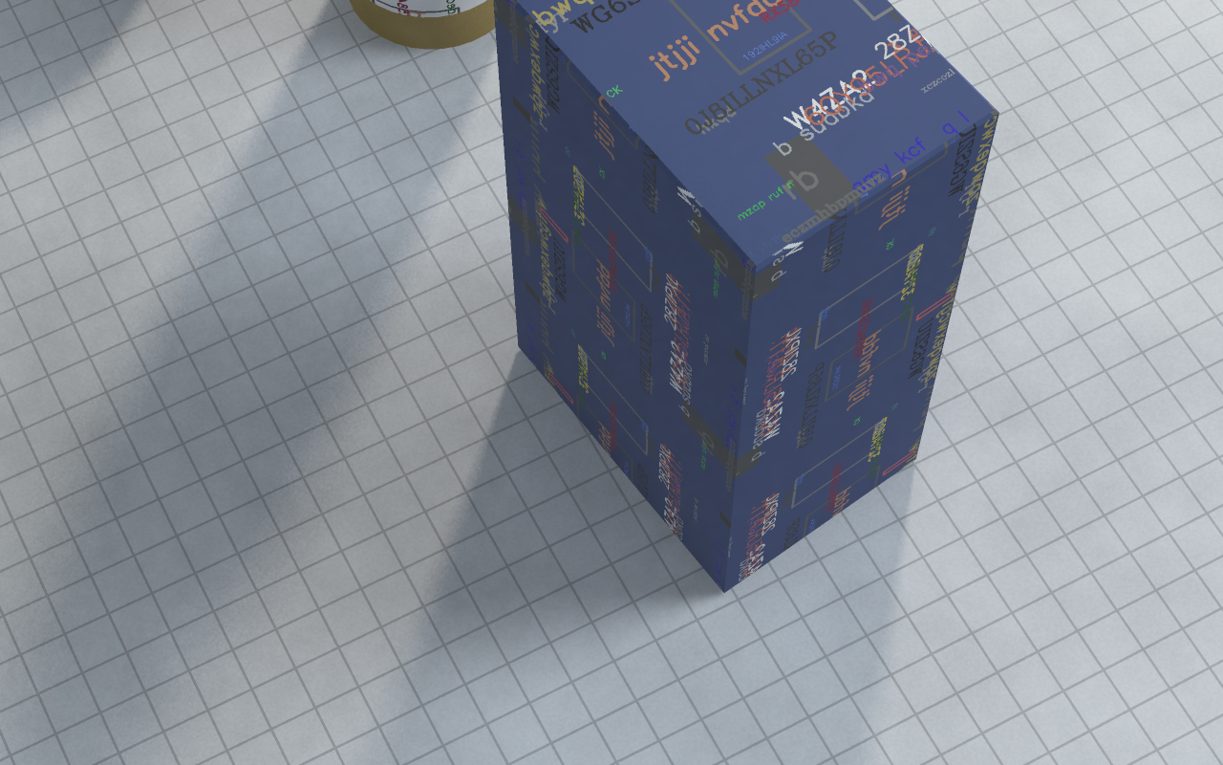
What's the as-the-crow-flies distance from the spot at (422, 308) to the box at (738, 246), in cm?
19.1 cm

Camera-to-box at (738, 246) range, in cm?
47.6 cm

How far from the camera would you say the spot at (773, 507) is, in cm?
58.6 cm

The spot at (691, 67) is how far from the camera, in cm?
49.7 cm

